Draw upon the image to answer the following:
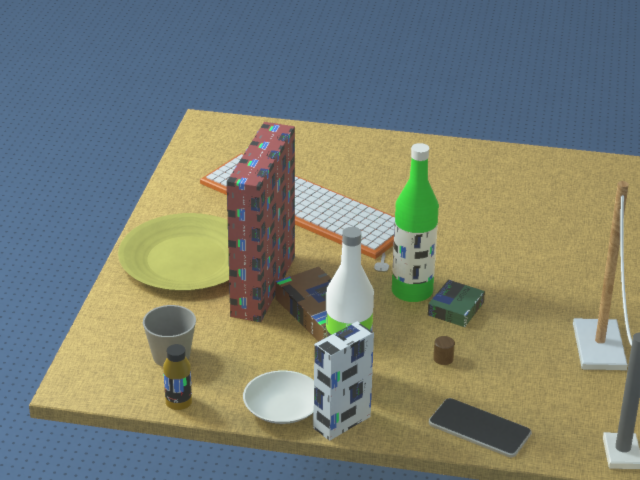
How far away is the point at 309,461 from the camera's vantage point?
11.468ft

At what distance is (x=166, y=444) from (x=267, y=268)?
3.374ft

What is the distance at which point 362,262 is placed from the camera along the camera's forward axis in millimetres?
2820

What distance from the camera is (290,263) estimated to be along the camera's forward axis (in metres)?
2.80

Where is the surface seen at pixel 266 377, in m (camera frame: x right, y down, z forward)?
(-0.089, 0.229, 2.503)

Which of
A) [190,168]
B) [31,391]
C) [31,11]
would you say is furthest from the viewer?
[31,11]

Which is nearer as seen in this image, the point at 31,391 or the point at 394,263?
the point at 394,263

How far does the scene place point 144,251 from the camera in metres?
2.83

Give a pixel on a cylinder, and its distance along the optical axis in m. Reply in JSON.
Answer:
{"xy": [444, 350], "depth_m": 2.551}

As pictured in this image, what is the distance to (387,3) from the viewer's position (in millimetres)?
5536

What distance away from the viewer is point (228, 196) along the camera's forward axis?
8.305 ft

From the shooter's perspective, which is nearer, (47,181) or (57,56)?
(47,181)

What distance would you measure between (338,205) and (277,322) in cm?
37.4

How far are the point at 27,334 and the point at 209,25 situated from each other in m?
1.83

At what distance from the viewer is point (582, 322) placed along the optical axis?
8.695ft

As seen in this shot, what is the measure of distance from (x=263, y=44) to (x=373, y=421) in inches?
117.35

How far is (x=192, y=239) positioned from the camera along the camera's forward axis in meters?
2.87

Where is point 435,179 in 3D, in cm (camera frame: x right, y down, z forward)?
(23.5, -12.3, 306.7)
